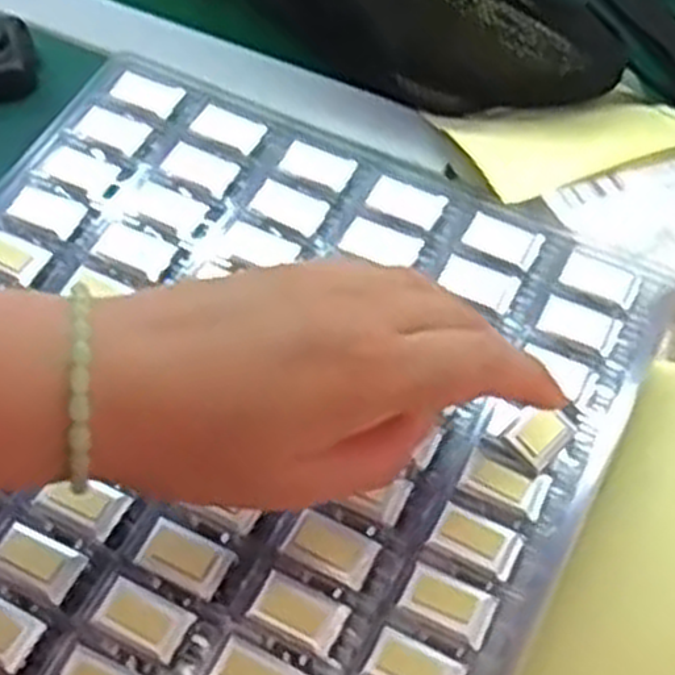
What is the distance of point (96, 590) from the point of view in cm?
33.6

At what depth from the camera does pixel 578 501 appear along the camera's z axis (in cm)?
37.9

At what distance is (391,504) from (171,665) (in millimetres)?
95

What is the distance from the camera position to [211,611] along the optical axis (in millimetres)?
336

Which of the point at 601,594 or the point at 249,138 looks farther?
the point at 249,138

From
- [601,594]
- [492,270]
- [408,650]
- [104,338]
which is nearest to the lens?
[104,338]

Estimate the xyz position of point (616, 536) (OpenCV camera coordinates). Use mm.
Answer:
(107, 78, 405)

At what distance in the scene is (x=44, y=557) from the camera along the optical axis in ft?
1.123

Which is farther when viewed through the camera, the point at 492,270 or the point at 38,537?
the point at 492,270

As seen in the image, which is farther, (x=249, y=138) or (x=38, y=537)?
(x=249, y=138)

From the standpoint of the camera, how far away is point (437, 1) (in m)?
0.539

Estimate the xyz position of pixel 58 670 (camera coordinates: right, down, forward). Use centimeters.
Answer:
(-8.9, 10.7, 31.9)

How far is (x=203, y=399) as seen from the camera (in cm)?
29.3

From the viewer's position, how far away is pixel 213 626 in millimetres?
333

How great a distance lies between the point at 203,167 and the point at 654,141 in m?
0.227

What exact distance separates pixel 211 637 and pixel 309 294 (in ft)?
0.384

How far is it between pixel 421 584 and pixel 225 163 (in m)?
0.205

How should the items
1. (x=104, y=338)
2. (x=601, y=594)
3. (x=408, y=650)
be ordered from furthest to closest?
(x=601, y=594)
(x=408, y=650)
(x=104, y=338)

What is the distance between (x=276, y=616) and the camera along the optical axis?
338mm

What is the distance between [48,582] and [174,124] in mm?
218

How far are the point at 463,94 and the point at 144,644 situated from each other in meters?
0.361

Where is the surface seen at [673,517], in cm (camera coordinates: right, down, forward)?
(12.7, 7.0, 40.3)

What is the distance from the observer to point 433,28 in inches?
21.76
